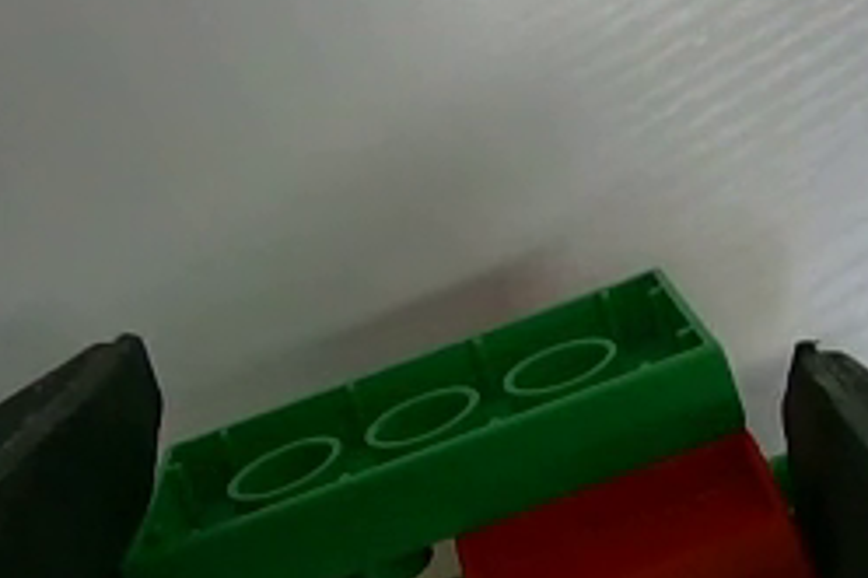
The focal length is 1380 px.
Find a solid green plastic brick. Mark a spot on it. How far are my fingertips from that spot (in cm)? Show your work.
Where the fingertips would meet: pixel (472, 376), depth ≈ 14.9 cm
Solid green plastic brick: pixel (316, 492), depth ≈ 13.1 cm
Ahead = object depth - fingertip depth = 13.1 - 14.9 = -1.8 cm
Right of the fingertips ≈ -1.4 cm
Down from the fingertips ≈ 0.9 cm
Total distance = √(ahead² + right² + down²) = √((-1.8)² + (-1.4)² + 0.9²) = 2.5 cm
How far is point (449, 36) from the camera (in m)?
0.186
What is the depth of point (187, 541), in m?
0.131
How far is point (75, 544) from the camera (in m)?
0.121
